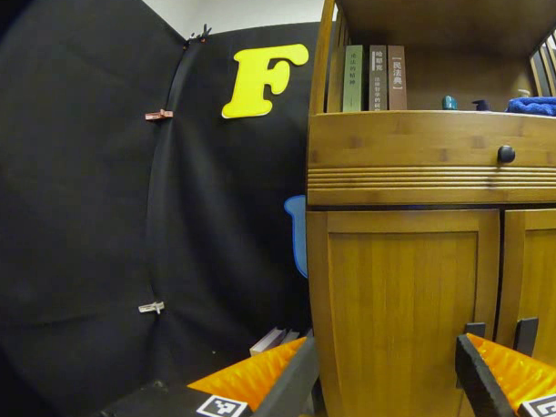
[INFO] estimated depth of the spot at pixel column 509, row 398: 6 cm
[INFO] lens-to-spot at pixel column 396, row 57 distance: 59 cm
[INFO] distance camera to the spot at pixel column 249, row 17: 102 cm
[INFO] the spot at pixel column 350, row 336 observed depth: 41 cm
